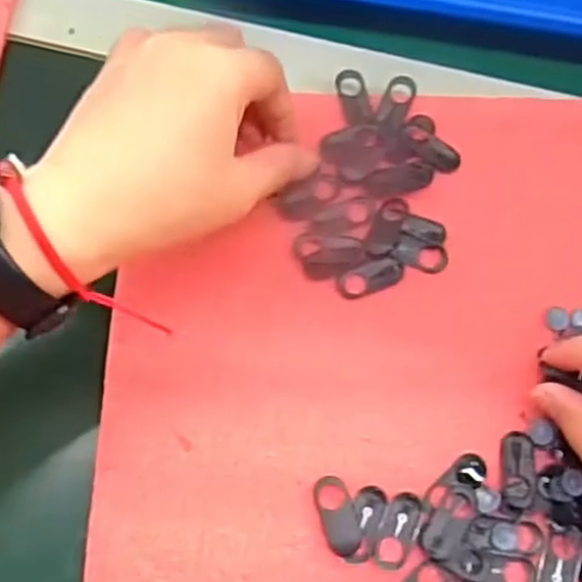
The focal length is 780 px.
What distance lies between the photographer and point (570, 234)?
0.36 metres

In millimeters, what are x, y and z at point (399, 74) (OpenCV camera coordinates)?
(55, -108, 389)

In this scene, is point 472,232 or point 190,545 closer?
point 190,545

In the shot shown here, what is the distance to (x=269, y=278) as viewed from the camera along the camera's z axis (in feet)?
1.15

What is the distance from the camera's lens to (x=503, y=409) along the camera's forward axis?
0.33 meters

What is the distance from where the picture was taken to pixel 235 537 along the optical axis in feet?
1.02

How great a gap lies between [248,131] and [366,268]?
82 millimetres

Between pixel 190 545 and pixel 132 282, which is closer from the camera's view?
pixel 190 545

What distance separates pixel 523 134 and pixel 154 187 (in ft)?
0.64

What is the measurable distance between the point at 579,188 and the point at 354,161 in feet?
0.36

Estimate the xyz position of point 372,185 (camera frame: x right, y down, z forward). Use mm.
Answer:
(39, -50, 369)

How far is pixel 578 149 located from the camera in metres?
0.38

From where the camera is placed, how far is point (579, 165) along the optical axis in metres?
0.38

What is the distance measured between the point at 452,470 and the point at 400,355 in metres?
0.05

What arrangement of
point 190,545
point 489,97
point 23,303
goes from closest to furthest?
1. point 23,303
2. point 190,545
3. point 489,97

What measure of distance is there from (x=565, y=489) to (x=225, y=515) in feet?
0.46

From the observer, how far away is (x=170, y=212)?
0.944ft

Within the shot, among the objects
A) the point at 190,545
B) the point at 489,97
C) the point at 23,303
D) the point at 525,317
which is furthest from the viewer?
the point at 489,97

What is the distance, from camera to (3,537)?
32.8cm

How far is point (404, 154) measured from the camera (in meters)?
0.38

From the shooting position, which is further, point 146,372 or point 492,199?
point 492,199

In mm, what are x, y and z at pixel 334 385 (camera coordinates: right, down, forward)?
(19, 41, 335)

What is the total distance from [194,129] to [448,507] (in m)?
0.18
